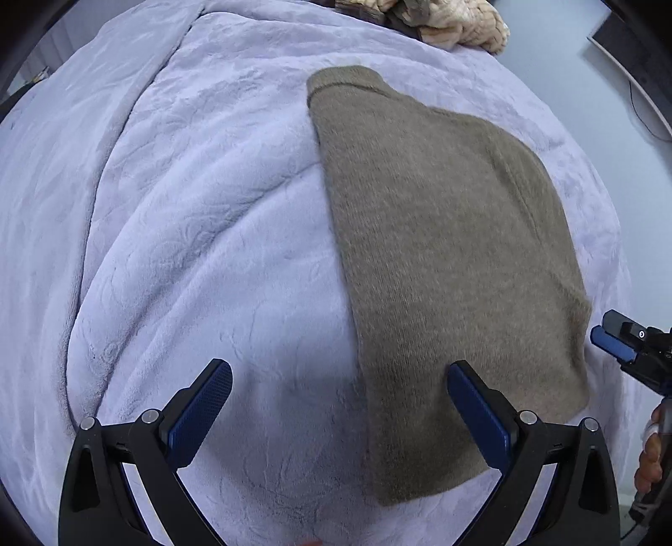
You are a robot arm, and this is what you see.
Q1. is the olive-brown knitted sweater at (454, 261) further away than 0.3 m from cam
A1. no

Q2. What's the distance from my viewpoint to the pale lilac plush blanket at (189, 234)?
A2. About 0.147 m from the camera.

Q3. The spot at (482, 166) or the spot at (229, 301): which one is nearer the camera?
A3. The spot at (229, 301) is nearer.

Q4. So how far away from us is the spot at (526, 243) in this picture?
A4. Around 0.154 m.

